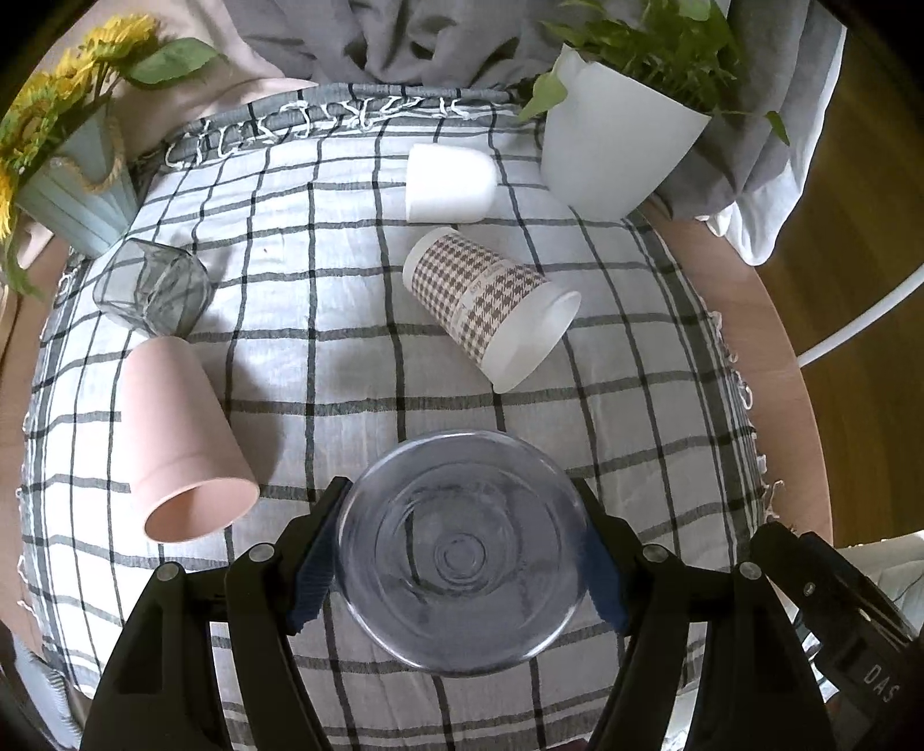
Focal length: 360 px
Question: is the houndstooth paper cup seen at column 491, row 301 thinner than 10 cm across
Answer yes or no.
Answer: Yes

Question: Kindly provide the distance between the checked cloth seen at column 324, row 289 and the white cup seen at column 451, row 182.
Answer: 12.0 cm

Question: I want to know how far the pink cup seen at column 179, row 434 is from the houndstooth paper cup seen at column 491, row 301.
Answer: 17.1 cm

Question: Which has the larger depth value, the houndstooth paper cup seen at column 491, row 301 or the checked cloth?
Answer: The checked cloth

